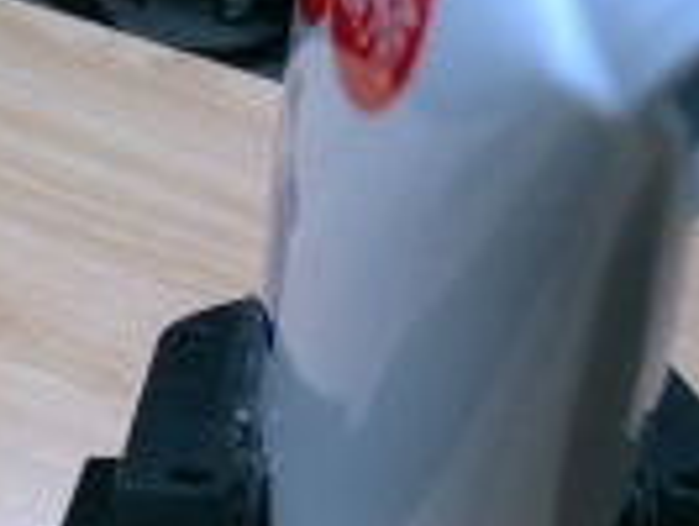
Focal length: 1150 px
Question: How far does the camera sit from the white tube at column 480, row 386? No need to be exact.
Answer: 64 mm

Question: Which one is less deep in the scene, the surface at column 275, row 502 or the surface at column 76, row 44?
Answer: the surface at column 275, row 502

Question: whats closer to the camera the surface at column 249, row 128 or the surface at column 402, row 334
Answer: the surface at column 402, row 334

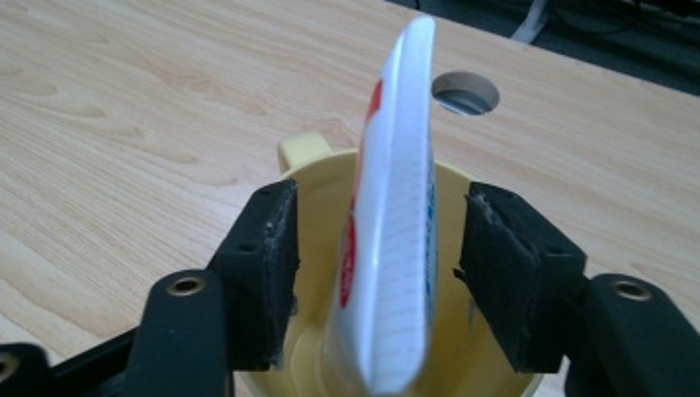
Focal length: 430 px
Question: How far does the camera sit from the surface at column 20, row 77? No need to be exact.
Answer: 313 mm

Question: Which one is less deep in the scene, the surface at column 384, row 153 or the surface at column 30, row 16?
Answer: the surface at column 384, row 153

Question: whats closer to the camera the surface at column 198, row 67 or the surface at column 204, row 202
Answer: the surface at column 204, row 202

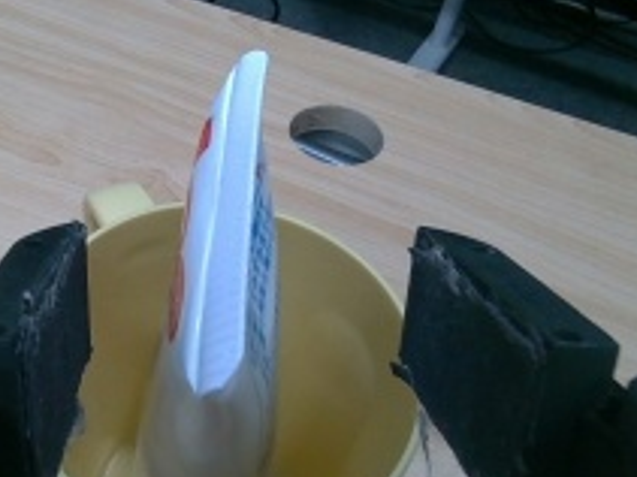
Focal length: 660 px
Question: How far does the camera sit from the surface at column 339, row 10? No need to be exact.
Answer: 1671 mm

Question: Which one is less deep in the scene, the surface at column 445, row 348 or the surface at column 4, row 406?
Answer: the surface at column 4, row 406

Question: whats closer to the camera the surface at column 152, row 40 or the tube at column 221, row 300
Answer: the tube at column 221, row 300

